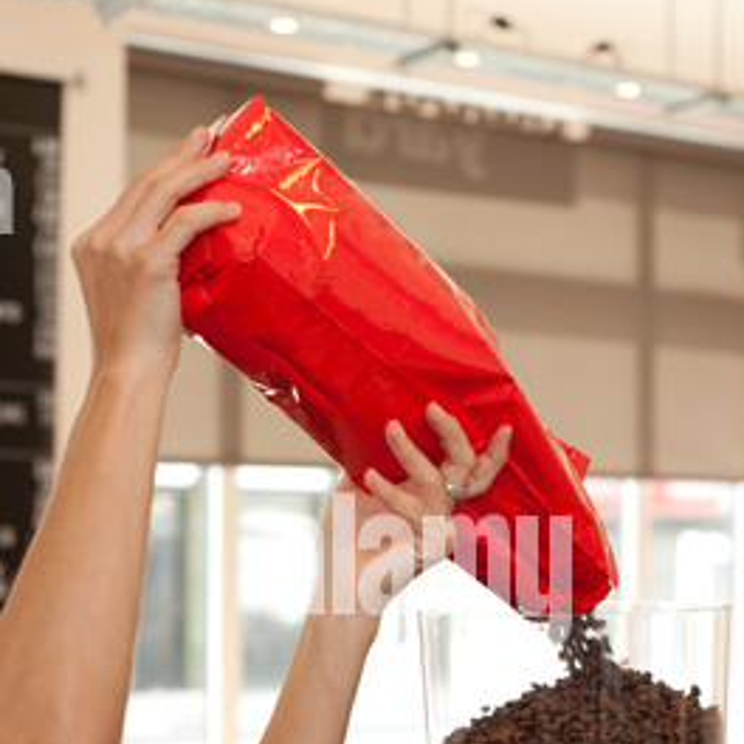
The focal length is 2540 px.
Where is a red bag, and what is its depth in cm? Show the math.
Position in the image: (384, 359)
Edges: (215, 145), (598, 601)
Apparent size = √((598 - 215)² + (601 - 145)²) = 596 px
True size ≈ 33.5 cm
Depth = focal length × true size / apparent size = 2540 × 33.5 / 596 = 142.8 cm
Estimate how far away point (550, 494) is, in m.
1.48
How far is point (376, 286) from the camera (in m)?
1.42
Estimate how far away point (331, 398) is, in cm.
144.7
